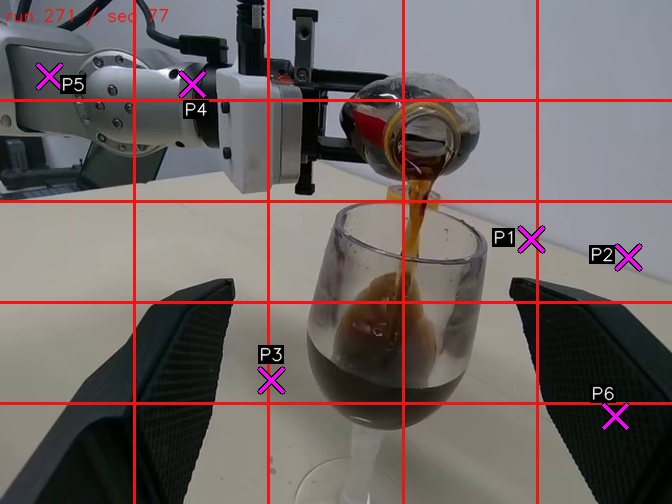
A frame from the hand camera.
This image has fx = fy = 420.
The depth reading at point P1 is 63 cm.
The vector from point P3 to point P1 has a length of 50 cm.
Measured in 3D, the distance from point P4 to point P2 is 62 cm.
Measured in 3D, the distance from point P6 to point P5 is 27 cm.
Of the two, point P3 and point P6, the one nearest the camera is point P6.
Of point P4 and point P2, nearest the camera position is point P4.
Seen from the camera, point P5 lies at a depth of 22 cm.
